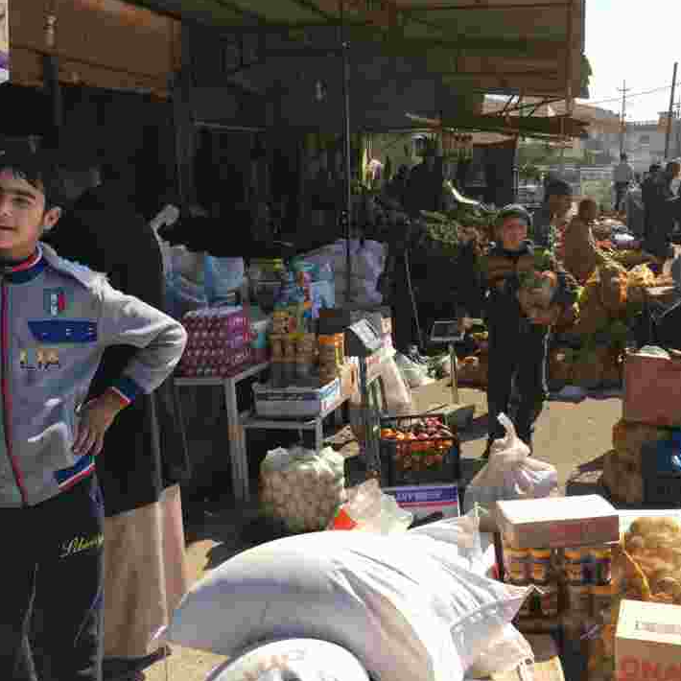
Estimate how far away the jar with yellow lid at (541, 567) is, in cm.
321.3
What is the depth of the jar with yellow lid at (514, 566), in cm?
323.4
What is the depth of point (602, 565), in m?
3.19
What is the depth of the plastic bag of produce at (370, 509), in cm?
368.9
